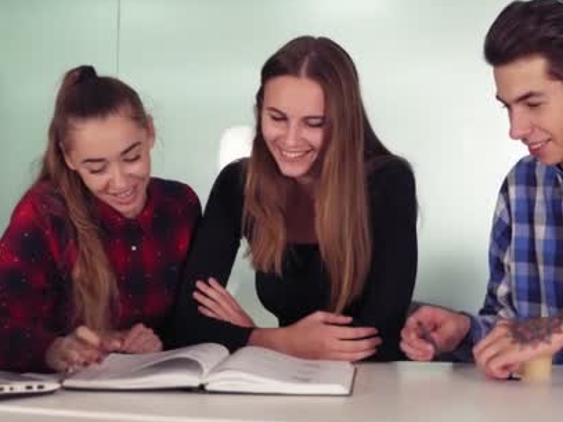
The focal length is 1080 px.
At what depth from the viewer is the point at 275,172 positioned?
2141 mm

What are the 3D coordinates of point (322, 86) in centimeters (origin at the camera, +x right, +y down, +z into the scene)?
(8, -23, 203)

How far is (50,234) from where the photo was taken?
197 centimetres

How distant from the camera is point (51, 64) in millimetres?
3898

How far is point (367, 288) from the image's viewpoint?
2.02m

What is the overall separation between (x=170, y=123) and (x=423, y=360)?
219cm

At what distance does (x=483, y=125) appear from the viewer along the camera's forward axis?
3474 millimetres

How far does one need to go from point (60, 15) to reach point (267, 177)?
202cm

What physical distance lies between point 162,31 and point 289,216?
1.82m

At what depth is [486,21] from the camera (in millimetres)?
3500

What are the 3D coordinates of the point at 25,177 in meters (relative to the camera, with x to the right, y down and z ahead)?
(-0.92, -0.12, 3.92)

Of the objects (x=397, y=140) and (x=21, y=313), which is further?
(x=397, y=140)

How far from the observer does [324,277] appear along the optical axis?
207 cm

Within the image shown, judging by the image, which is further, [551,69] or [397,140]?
[397,140]

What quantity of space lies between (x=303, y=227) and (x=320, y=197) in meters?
0.13

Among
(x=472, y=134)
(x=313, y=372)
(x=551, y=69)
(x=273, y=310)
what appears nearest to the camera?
(x=313, y=372)

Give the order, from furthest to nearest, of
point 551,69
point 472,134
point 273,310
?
point 472,134
point 273,310
point 551,69

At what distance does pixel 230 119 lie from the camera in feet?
12.2

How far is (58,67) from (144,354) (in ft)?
7.90

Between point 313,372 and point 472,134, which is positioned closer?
point 313,372

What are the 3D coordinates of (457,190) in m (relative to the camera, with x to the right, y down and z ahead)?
(0.57, -0.07, 3.50)

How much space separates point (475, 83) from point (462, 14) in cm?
23

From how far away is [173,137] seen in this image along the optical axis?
12.3ft
